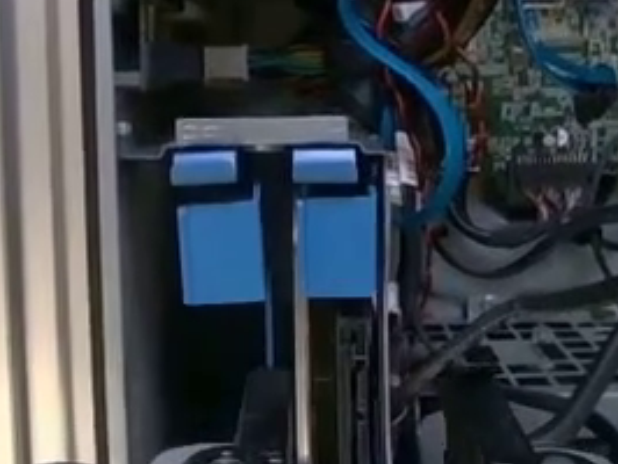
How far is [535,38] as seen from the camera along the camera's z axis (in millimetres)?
360

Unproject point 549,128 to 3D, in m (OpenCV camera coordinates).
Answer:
(0.096, -0.042, 0.369)

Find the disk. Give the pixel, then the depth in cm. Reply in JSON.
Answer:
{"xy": [347, 416], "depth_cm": 25.2}

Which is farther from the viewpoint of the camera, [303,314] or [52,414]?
[52,414]

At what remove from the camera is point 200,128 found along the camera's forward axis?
0.234 meters

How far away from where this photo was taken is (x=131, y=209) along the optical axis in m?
0.237

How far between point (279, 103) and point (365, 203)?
8.8cm

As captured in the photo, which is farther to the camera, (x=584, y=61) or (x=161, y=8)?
(x=584, y=61)

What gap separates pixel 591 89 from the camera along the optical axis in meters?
0.363

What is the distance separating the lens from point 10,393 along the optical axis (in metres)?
0.407

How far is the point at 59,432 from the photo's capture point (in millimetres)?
411

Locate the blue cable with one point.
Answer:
(396,63)

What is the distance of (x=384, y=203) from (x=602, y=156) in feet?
0.526

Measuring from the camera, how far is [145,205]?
25.2 cm

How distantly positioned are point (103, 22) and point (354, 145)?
70mm

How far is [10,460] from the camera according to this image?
41.2 centimetres

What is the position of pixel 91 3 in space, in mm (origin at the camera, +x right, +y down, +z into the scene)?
(-52, -55, 217)

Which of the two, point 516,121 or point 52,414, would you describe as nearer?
point 516,121

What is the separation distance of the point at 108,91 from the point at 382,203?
0.075 meters
